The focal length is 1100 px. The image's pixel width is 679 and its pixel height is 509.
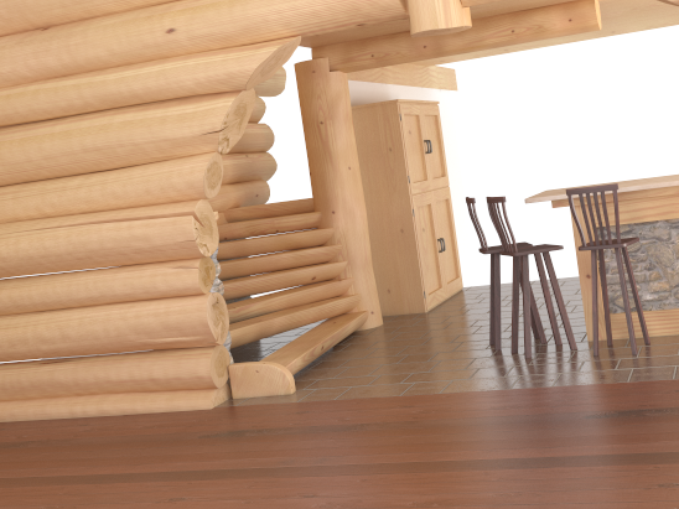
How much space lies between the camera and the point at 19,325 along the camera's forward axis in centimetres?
920

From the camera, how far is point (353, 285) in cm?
1166

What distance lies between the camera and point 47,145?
8.93 metres

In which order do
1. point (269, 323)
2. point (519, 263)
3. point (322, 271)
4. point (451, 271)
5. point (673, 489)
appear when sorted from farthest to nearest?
point (451, 271)
point (322, 271)
point (269, 323)
point (519, 263)
point (673, 489)

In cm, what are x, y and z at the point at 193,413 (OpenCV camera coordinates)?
(-112, 122, 857)

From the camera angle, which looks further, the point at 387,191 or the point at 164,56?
the point at 387,191

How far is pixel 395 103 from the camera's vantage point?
12.2 metres

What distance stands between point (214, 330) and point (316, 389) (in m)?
0.95

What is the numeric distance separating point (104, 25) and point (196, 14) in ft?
2.70

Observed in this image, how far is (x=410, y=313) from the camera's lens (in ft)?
40.7

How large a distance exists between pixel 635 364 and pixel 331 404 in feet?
7.36

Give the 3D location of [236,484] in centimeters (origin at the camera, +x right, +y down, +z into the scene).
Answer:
(-59, 131, 637)

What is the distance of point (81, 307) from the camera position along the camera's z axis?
9.06m

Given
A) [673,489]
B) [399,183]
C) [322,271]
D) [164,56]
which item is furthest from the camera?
[399,183]

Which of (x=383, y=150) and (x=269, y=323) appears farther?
(x=383, y=150)

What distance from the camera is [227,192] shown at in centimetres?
1194

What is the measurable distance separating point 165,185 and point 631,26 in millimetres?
7837

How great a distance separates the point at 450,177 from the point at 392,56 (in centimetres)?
539

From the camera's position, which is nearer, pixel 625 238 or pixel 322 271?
pixel 625 238

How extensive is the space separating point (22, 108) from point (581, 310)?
224 inches

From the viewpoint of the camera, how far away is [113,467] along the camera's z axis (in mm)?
7179

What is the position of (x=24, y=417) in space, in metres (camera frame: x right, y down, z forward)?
(-2.61, 1.35, 9.19)

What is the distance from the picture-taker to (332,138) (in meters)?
11.6
